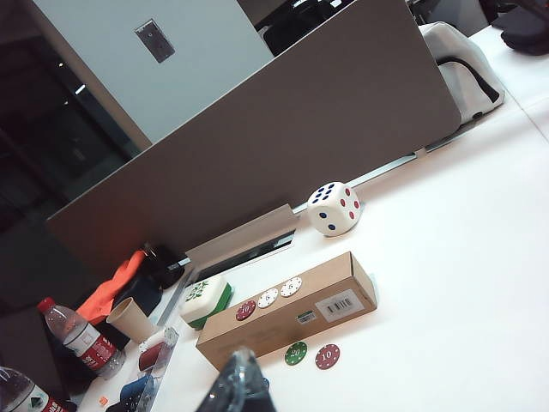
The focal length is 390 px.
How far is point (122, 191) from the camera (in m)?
1.07
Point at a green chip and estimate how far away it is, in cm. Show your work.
Pixel: (296, 352)
Edge pixels: (286, 363), (305, 344)
Span in the image = √((305 - 286)² + (363 - 344)²) = 27 px
Physical span ≈ 3.9 cm
Distance from the camera = focal length · physical span / span in the image = 390 · 3.9 / 27 = 56.3 cm
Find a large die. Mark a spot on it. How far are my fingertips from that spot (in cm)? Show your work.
Where the fingertips would meet: at (243, 356), depth ≈ 9.6 cm
Large die: at (334, 205), depth ≈ 74.7 cm
Ahead = object depth - fingertip depth = 74.7 - 9.6 = 65.1 cm
Right of the fingertips ≈ 11.5 cm
Down from the fingertips ≈ -3.6 cm
Straight-line distance = √(ahead² + right² + down²) = √(65.1² + 11.5² + (-3.6)²) = 66.2 cm
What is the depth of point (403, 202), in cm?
74.2
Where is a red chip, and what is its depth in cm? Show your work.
Pixel: (327, 358)
Edge pixels: (317, 365), (338, 347)
Span in the image = √((338 - 317)² + (365 - 347)²) = 28 px
Physical span ≈ 3.8 cm
Distance from the camera = focal length · physical span / span in the image = 390 · 3.8 / 28 = 52.9 cm
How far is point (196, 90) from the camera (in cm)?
244.3
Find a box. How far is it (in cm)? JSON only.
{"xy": [336, 293], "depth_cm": 55.4}
